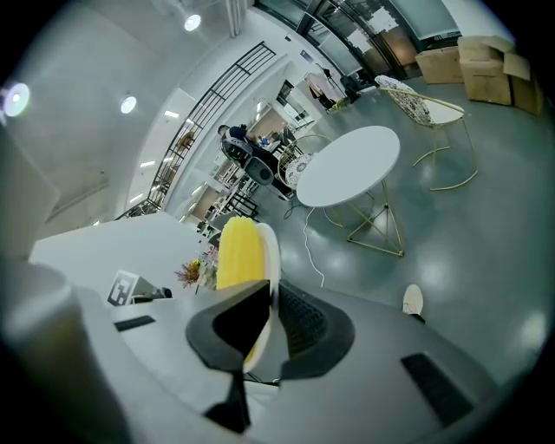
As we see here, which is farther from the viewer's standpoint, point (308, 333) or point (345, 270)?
point (345, 270)

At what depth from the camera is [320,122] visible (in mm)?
3728

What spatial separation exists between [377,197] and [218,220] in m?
2.259

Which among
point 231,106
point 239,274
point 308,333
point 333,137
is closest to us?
point 308,333

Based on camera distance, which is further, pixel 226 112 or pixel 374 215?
pixel 226 112

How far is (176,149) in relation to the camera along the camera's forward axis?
12.845 feet

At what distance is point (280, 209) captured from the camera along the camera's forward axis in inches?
87.13

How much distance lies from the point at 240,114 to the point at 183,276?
17.999ft

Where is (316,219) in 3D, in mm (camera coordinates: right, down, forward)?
(434, 3, 1378)

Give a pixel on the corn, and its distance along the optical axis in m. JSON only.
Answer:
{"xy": [238, 252], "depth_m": 0.124}

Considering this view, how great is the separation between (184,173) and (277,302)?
5.674 metres

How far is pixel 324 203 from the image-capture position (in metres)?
0.435

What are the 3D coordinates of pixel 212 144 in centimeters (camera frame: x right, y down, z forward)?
(-226.8, -267.8, 403.3)

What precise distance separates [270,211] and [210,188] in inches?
142.69

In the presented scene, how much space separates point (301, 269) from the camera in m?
1.163

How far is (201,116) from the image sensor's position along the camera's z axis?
11.757 ft

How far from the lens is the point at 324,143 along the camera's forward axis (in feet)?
8.682

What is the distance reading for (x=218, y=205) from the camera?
2895mm

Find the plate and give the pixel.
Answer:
[272, 253]
